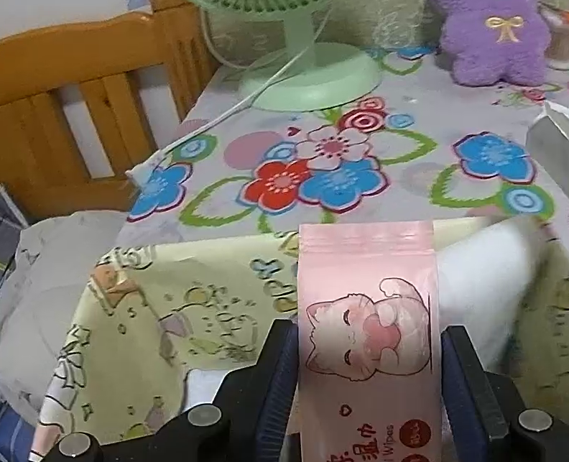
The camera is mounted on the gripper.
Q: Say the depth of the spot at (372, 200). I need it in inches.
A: 13.3 in
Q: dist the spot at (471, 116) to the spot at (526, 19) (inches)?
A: 6.0 in
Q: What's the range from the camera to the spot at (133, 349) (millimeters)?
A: 189 mm
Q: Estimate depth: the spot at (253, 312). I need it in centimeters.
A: 19.7 cm
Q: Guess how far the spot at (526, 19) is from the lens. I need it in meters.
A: 0.410 m
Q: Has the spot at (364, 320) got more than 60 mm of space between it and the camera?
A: yes
